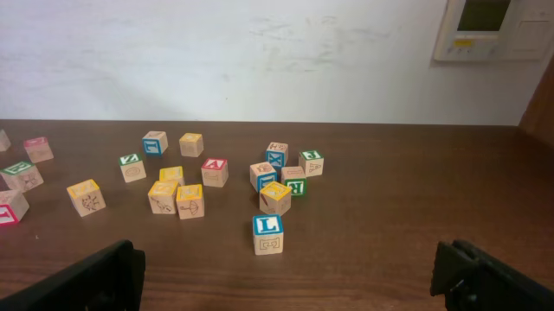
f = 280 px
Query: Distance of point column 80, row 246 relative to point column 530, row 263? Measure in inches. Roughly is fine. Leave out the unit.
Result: 20
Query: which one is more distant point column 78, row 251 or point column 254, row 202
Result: point column 254, row 202
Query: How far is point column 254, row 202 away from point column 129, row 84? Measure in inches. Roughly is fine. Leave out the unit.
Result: 16
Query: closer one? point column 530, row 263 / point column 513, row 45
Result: point column 530, row 263
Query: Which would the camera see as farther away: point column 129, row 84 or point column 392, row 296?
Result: point column 129, row 84
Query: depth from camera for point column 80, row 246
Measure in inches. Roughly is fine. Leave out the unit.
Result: 12
